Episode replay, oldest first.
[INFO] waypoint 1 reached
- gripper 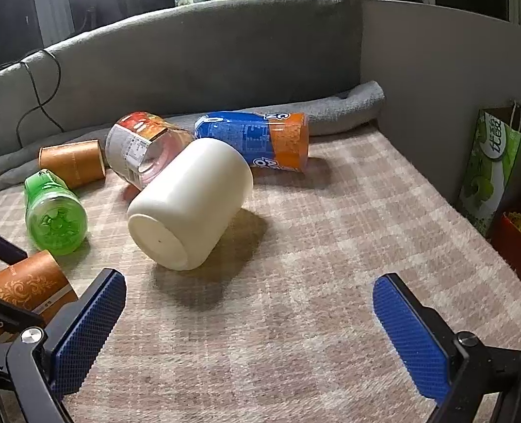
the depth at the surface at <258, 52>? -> 37.5 cm
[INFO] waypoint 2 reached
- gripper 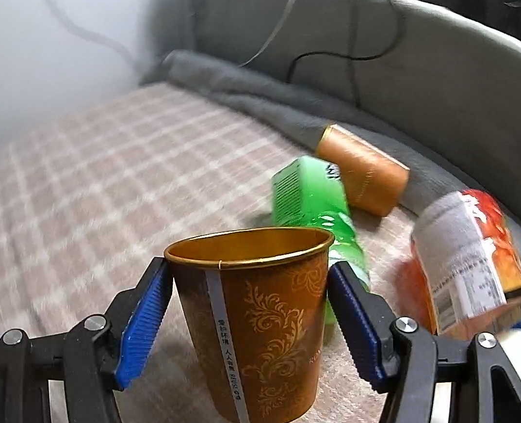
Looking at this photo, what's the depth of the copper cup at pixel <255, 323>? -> 9.4 cm
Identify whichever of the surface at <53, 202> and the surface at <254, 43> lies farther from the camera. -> the surface at <254, 43>
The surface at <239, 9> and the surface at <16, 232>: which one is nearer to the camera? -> the surface at <16, 232>
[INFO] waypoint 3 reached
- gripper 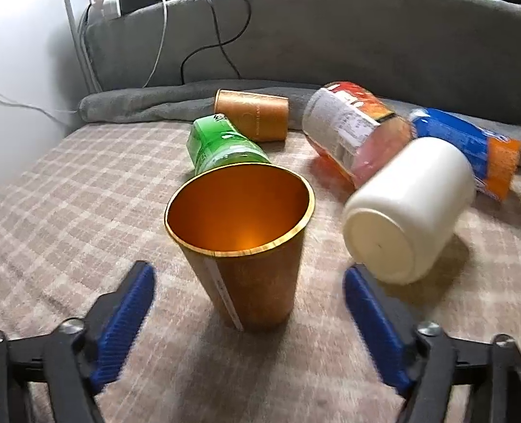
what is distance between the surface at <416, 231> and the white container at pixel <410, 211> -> 1.2 cm
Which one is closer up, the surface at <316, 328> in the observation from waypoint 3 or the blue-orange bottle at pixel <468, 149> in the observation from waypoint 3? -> the surface at <316, 328> in the observation from waypoint 3
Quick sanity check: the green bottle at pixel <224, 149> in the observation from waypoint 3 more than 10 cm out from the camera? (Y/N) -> Y
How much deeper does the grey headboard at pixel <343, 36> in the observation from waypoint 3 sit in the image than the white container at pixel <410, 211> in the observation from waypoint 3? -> 17.3 cm
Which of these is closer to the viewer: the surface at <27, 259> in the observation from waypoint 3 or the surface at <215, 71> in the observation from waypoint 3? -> the surface at <27, 259> in the observation from waypoint 3
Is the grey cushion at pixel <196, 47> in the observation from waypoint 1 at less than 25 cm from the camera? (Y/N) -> N
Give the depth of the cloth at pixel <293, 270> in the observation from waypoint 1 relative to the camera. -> 22.3 cm
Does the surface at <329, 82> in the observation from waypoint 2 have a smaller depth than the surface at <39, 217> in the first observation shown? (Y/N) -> N
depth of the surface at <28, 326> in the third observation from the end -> 13.8 cm
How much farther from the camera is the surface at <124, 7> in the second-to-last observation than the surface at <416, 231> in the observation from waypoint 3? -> 24.0 cm
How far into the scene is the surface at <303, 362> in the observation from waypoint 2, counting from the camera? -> 10.4 cm
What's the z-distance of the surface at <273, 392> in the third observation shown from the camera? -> 14.6 cm
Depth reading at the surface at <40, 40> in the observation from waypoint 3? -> 40.7 cm
